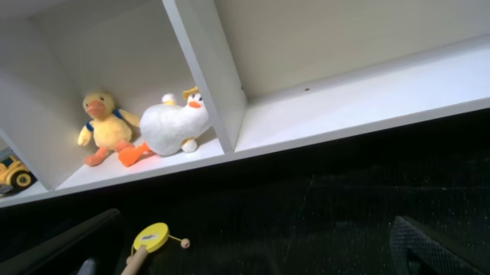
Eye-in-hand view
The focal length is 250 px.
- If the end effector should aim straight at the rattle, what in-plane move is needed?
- Left by 132 millimetres, then down by 213 millimetres.
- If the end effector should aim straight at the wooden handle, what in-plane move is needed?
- Left by 137 millimetres, then down by 211 millimetres.
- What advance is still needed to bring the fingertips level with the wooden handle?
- 126 millimetres.
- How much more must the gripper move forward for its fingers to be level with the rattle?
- 167 millimetres.
